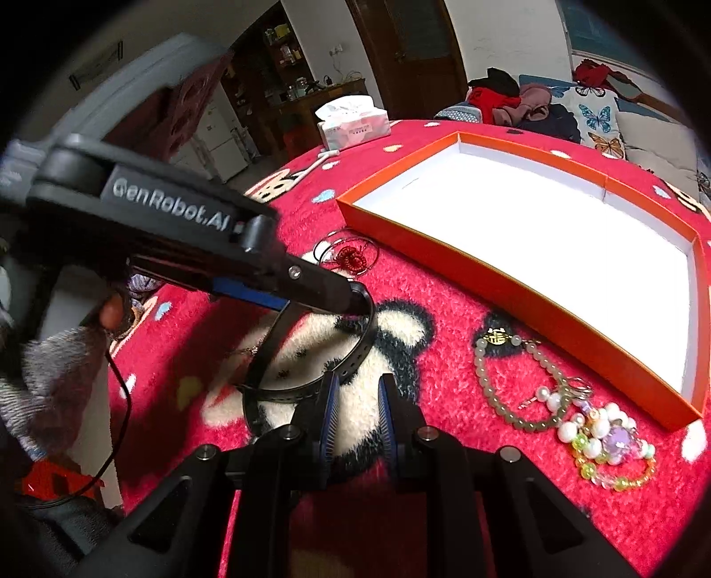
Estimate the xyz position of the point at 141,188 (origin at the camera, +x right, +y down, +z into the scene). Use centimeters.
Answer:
(-5.3, -3.0, 4.7)

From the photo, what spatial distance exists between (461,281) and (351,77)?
278.5cm

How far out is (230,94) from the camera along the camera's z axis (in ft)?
10.253

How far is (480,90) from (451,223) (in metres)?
1.402

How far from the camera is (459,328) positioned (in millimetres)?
146

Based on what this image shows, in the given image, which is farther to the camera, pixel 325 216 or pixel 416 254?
pixel 325 216

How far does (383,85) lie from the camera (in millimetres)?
1827

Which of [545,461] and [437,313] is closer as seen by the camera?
[545,461]

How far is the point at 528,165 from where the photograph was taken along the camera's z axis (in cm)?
22.0

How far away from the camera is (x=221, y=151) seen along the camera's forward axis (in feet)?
11.056

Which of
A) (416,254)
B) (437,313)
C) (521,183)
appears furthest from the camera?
(521,183)

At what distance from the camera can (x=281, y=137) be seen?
229.5 cm

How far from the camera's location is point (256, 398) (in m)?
0.153

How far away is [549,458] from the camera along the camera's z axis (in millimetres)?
87

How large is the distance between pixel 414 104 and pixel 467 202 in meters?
2.431

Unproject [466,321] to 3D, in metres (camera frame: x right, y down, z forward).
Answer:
(0.063, 0.008, 0.147)

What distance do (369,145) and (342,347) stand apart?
39.2 cm

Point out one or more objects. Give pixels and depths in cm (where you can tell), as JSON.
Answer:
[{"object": "gold charm", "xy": [498, 338], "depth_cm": 13.5}, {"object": "strap", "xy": [311, 387]}]
